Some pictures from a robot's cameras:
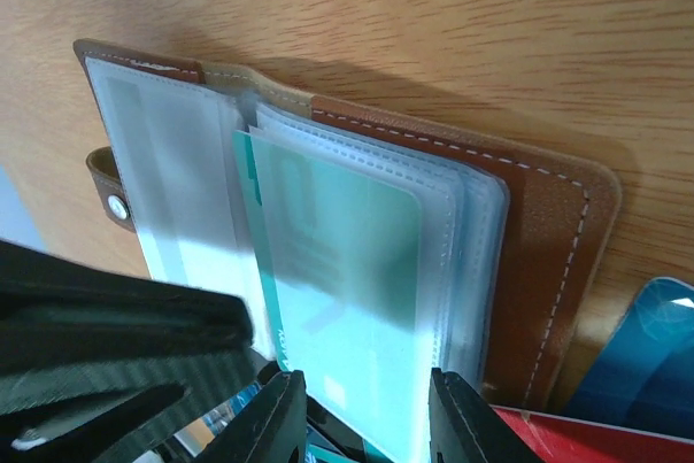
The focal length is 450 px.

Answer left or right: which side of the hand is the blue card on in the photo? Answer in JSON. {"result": "right"}
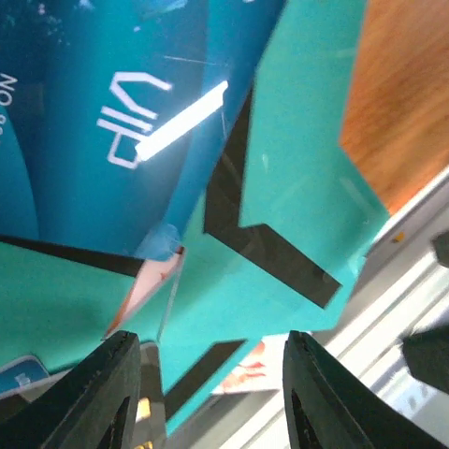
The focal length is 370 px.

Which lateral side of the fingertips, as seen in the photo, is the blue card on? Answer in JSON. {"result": "left"}
